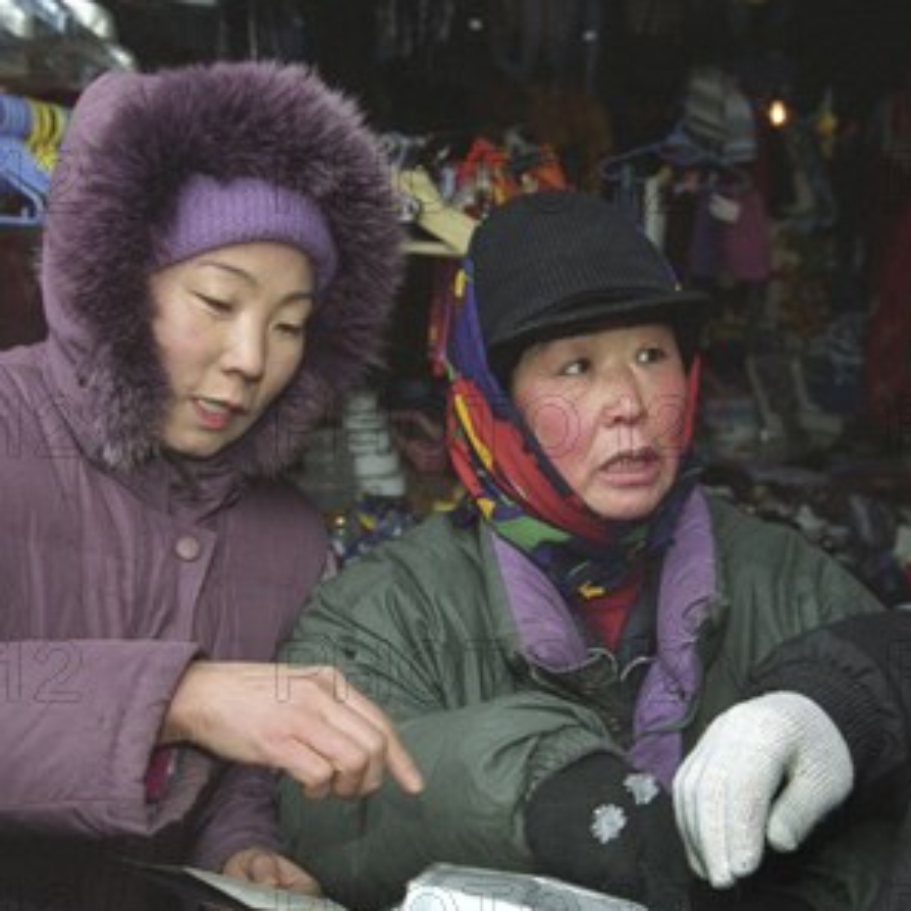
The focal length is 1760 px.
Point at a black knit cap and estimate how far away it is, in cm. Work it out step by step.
Location: (570, 276)
Edge pixels: (469, 267), (707, 298)
Apparent size = sqrt((707 - 469)^2 + (298 - 267)^2) = 240 px
Real size ≈ 22.0 cm
Distance = focal length * real size / apparent size = 1760 * 22.0 / 240 = 161.3 cm
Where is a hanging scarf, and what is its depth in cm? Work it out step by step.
Location: (539, 481)
Edge pixels: (447, 337), (631, 576)
Apparent size = sqrt((631 - 447)^2 + (576 - 337)^2) = 302 px
Real size ≈ 27.5 cm
Distance = focal length * real size / apparent size = 1760 * 27.5 / 302 = 160.3 cm
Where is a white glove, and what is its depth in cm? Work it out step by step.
Location: (759, 784)
Edge pixels: (689, 857), (826, 713)
Apparent size = sqrt((826 - 689)^2 + (857 - 713)^2) = 199 px
Real size ≈ 14.8 cm
Distance = focal length * real size / apparent size = 1760 * 14.8 / 199 = 130.9 cm
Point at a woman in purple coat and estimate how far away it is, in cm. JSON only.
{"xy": [99, 551], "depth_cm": 149.6}
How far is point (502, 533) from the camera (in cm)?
160.7
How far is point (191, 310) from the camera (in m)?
1.52
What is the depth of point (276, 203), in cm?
154.4
